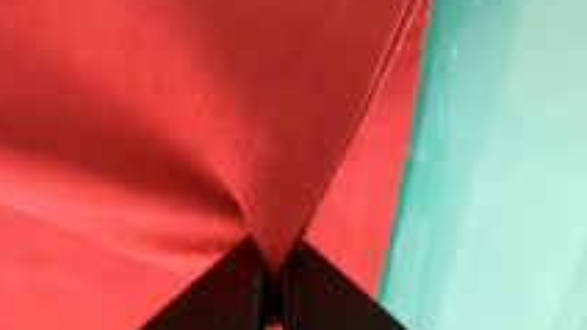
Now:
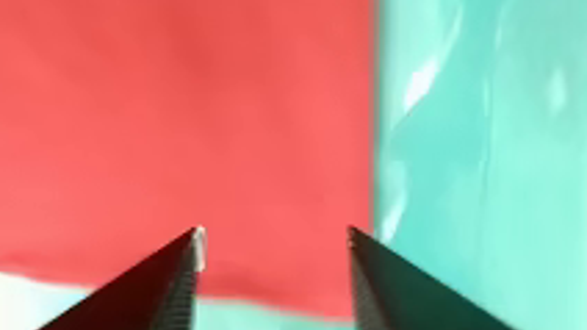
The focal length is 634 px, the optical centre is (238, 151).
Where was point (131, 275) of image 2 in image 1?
on the gripper
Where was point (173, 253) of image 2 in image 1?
on the gripper
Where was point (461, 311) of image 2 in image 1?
on the gripper
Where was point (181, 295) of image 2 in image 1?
on the gripper
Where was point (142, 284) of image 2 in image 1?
on the gripper
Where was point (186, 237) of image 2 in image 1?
on the gripper
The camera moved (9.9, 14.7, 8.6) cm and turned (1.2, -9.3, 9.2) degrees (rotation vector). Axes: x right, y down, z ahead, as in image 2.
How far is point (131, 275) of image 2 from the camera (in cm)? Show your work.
In image 1: it moves with the camera, so can't triangulate
Depth ≈ 13.3 cm
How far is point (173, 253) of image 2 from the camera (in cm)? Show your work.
In image 1: it moves with the camera, so can't triangulate
Depth ≈ 14.7 cm
